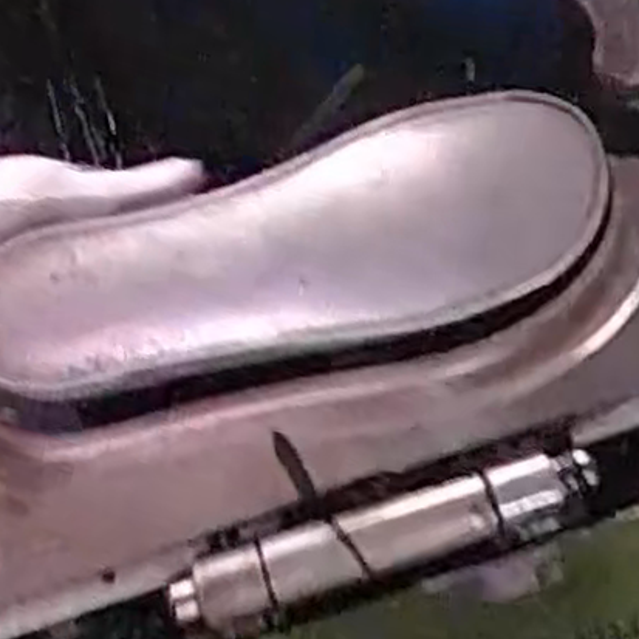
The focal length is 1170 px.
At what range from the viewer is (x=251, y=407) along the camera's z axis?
0.437m

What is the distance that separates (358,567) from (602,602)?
3.82 inches

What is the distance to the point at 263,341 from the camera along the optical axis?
44.5 cm

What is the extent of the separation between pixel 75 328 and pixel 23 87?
257mm

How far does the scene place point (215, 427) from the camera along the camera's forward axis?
1.436ft

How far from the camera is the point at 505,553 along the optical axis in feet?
1.432

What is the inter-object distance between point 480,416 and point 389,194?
0.302 ft

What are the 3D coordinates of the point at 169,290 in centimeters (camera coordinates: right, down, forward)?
(-5.8, -1.1, 45.0)

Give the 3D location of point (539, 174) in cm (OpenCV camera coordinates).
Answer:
(8.5, -5.6, 45.5)

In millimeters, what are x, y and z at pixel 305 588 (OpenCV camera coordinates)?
(-5, 96, 417)

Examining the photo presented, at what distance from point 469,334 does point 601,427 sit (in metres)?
0.062

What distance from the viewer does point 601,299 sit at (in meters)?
0.452

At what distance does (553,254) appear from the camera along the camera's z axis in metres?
0.449

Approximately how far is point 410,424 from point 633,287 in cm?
10.6

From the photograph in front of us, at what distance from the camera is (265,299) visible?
1.466 ft

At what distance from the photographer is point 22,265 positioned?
1.479 ft

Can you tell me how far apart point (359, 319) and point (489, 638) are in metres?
0.129

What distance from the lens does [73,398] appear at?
0.445 meters
